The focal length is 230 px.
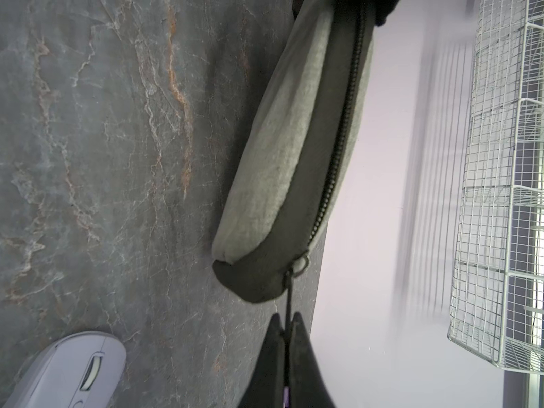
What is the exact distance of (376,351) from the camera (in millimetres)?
464

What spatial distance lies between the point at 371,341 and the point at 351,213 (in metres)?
0.261

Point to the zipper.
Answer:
(339, 141)

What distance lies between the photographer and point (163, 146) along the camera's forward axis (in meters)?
0.230

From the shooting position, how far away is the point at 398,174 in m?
0.532

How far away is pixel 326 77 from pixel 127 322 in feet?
0.838

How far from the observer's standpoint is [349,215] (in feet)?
1.854

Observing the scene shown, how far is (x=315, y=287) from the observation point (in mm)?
547

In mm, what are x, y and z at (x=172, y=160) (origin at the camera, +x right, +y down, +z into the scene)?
(-102, -42, 239)

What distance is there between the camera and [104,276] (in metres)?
0.203

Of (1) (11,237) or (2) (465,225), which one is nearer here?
(1) (11,237)

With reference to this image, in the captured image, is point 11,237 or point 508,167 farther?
point 508,167

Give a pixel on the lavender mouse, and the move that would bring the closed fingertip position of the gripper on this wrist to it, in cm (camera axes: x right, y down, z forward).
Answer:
(70, 370), offset (-16.1, 7.2, 9.1)

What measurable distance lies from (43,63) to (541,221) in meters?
0.678

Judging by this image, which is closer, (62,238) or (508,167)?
(62,238)

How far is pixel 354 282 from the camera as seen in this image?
52.0 centimetres

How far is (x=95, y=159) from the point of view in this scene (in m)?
0.189

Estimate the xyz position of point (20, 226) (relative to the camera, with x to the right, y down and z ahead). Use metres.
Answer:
(-0.169, 0.014, 0.161)

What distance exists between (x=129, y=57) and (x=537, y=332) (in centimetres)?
63.3
